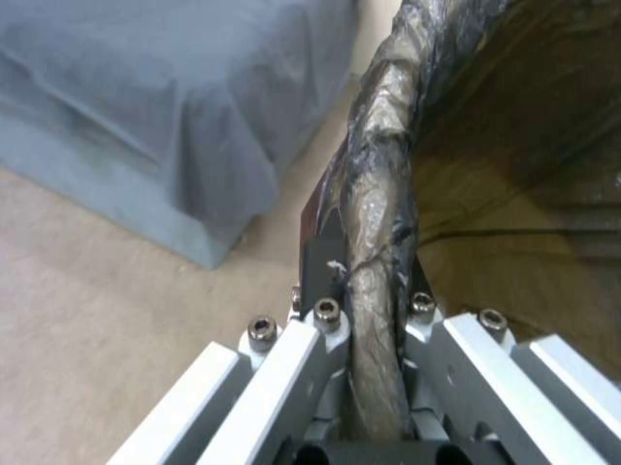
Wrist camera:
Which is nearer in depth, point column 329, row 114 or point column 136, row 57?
point column 136, row 57
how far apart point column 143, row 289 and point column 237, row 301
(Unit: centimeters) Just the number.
17.0
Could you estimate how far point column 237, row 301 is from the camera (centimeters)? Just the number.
54.8
